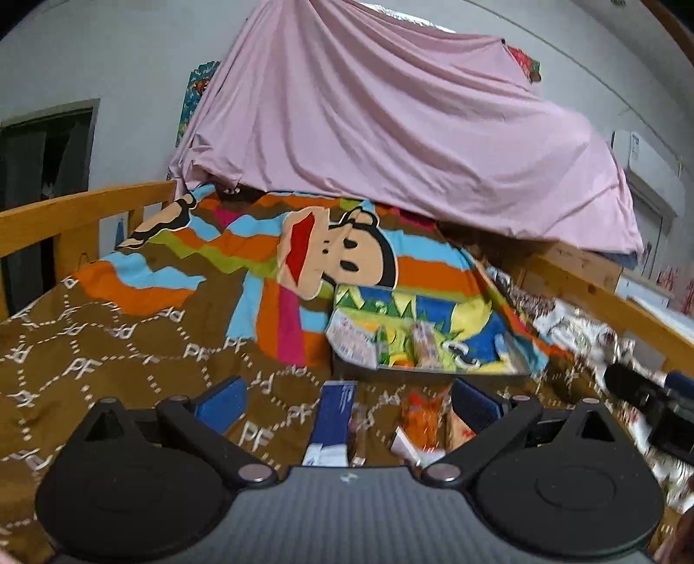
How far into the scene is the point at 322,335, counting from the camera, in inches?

I'd say 20.3 in.

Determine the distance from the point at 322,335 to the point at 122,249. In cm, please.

I get 40.5 cm.

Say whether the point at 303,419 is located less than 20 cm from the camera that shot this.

no

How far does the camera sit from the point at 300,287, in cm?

The point at 300,287 sits about 61.6 cm away.

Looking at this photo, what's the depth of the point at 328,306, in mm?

Around 614 mm.

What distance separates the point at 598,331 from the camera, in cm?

Estimated at 55.4 cm.

